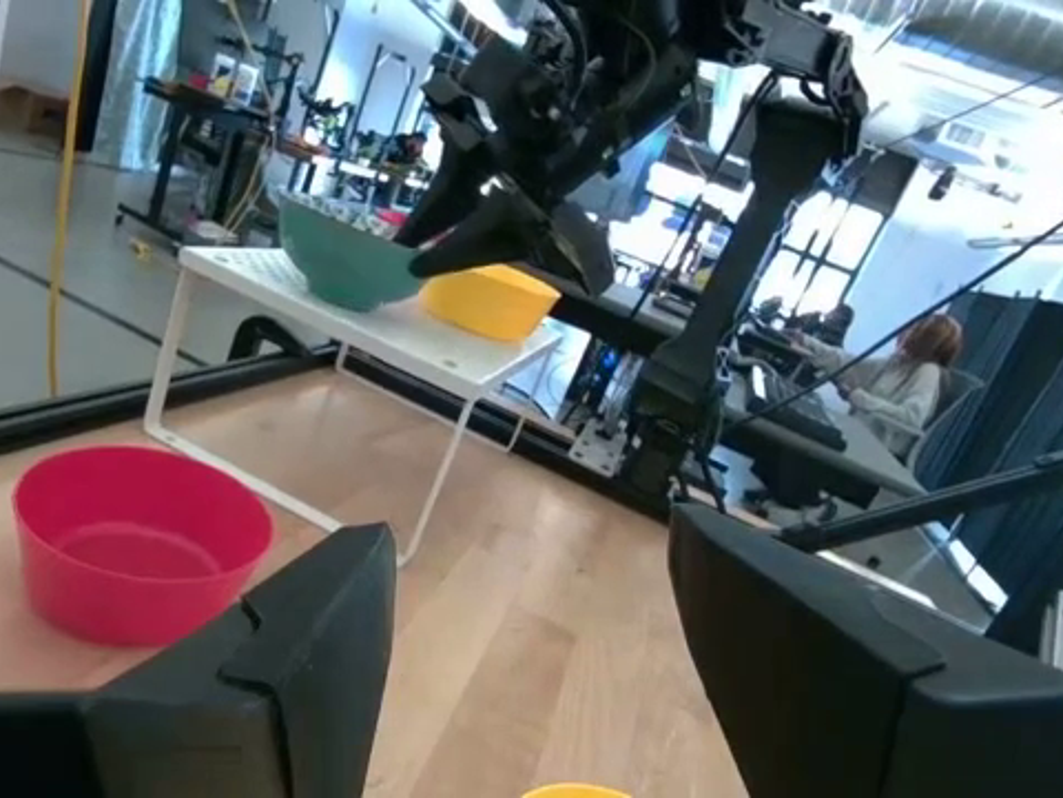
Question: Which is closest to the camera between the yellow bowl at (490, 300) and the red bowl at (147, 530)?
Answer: red bowl

